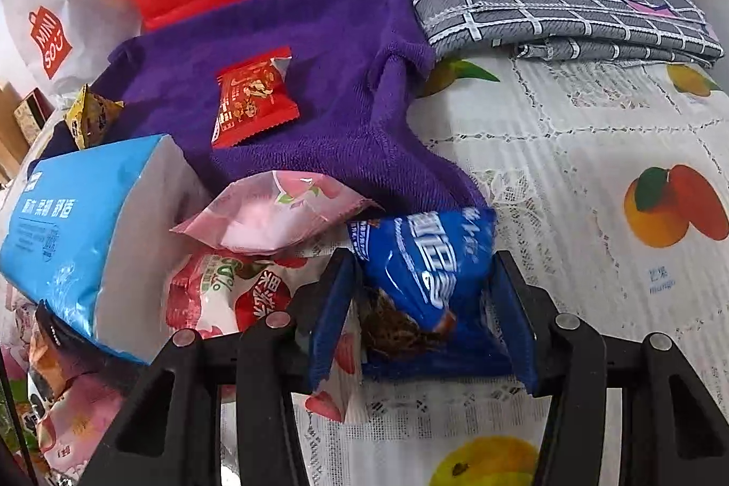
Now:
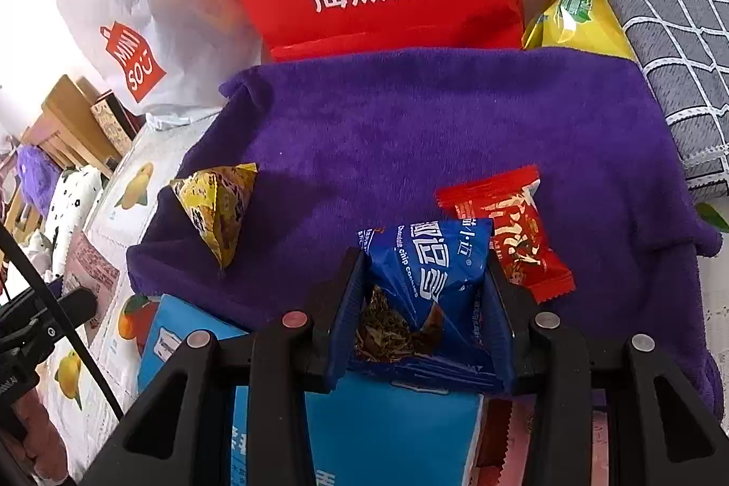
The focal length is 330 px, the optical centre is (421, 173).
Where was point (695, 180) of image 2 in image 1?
[436, 36]
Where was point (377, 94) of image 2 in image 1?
[212, 40]
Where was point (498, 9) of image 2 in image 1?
out of view
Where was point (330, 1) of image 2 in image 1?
out of view
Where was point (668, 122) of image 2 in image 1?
[415, 2]
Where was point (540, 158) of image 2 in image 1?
[311, 51]
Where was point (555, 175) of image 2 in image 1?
[318, 58]
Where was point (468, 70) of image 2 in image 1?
[272, 8]
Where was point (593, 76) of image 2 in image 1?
out of view
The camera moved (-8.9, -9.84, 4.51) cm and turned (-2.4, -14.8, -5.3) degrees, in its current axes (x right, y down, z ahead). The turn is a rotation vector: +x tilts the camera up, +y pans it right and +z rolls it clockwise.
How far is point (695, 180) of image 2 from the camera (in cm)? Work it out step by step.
In image 1: (436, 36)
Lens distortion: too large to triangulate
Depth ≈ 14.0 cm
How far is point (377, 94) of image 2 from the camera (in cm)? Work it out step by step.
In image 1: (212, 40)
Lens distortion: too large to triangulate
Depth ≈ 25.4 cm
